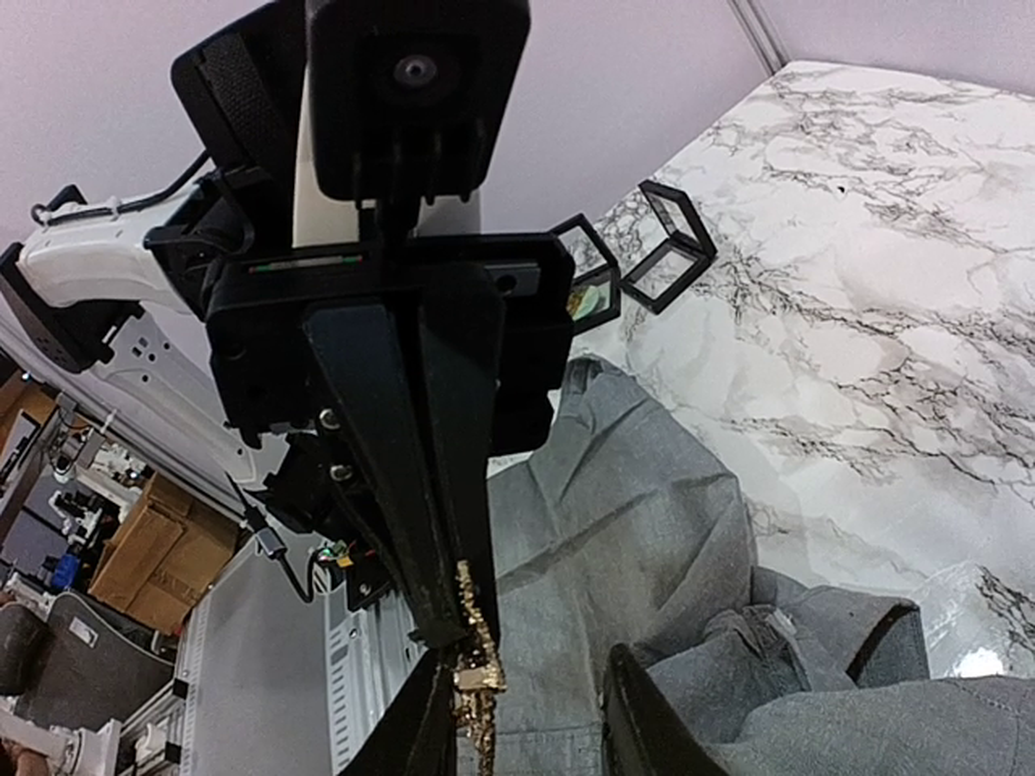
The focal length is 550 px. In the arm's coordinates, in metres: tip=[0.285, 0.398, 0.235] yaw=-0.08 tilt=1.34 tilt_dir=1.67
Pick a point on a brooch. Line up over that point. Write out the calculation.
Brooch: at (479, 679)
Going straight down, the gripper lands at: (526, 670)
Offset right in the picture ~ 0.003 m
Offset up in the picture ~ -0.007 m
Picture right, in the arm's axes = (cos(yaw), sin(yaw)) = (cos(-0.08), sin(-0.08)) = (0.997, -0.080)
Picture up, in the arm's axes = (-sin(yaw), cos(yaw)) = (0.080, 0.997)
Move = offset right * picture right + offset up * picture up = 0.003 * (0.997, -0.080) + (-0.007) * (0.080, 0.997) = (0.002, -0.007) m
New position = tip + move = (0.285, 0.398) + (0.002, -0.007) = (0.287, 0.391) m
Distance to move = sqrt(0.002**2 + (-0.007)**2) = 0.007 m
Already lined up (within 0.02 m)? 0.007 < 0.02, so yes
